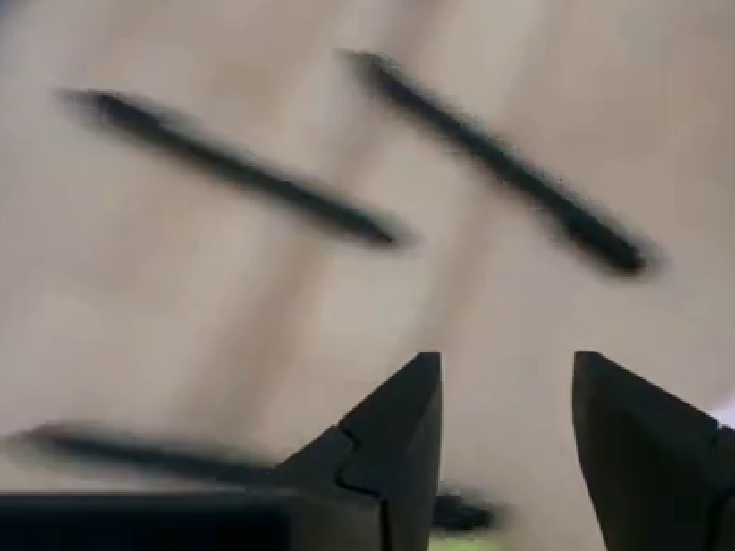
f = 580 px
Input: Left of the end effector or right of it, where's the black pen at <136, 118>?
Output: Left
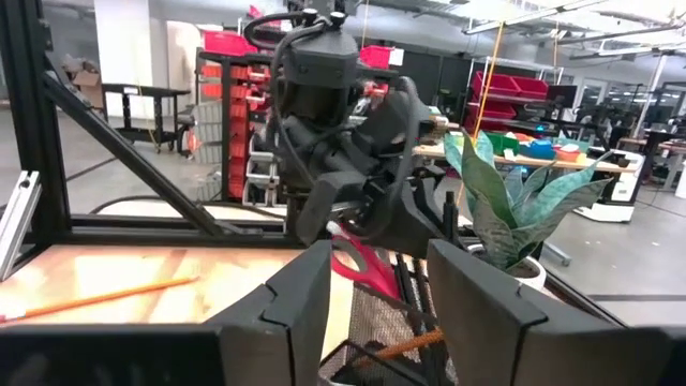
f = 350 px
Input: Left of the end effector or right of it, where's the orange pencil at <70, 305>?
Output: Left
